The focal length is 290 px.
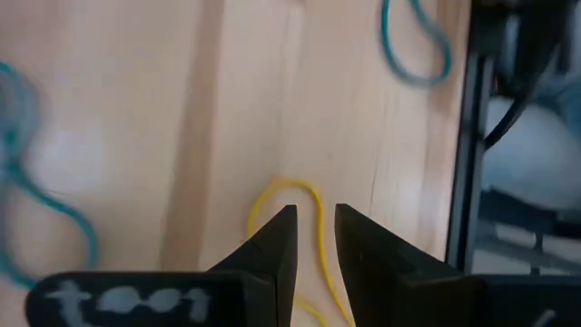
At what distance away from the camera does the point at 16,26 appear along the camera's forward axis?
9.4 centimetres

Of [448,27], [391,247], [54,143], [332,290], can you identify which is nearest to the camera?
[391,247]

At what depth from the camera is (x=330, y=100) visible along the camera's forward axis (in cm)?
13.4

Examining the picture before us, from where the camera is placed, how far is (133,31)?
10.6cm

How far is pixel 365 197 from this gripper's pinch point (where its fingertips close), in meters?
0.039

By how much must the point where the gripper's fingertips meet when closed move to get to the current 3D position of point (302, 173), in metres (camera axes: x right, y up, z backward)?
(-0.006, 0.016, -0.019)

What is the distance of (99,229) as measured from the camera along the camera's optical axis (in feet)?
0.334

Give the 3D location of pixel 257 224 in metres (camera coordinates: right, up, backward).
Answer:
(-0.014, -0.024, -0.121)

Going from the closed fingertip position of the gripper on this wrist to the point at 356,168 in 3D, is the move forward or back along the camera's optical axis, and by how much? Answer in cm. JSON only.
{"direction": "forward", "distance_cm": 2.9}

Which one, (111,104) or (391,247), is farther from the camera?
(111,104)

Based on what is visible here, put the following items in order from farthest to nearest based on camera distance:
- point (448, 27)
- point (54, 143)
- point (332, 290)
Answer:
point (448, 27), point (332, 290), point (54, 143)

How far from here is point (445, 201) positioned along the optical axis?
157 mm

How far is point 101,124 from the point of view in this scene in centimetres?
10.2

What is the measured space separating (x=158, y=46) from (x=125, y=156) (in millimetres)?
42

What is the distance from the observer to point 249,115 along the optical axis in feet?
0.396

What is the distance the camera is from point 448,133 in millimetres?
158

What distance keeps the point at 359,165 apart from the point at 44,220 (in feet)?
0.401

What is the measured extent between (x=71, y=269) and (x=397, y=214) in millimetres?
136

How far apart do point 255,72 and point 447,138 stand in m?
0.108

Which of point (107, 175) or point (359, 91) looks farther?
point (359, 91)

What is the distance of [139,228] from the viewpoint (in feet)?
0.348

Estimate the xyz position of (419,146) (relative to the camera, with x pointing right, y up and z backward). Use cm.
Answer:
(6.6, 1.0, -15.2)

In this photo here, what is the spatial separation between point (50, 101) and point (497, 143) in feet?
0.693

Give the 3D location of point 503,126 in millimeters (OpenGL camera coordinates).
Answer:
(115, 22, -159)

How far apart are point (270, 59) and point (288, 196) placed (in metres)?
0.059

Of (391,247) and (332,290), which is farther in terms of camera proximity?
(332,290)

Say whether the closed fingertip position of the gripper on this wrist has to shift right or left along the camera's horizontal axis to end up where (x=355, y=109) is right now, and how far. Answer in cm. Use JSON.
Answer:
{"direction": "right", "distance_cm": 1.9}
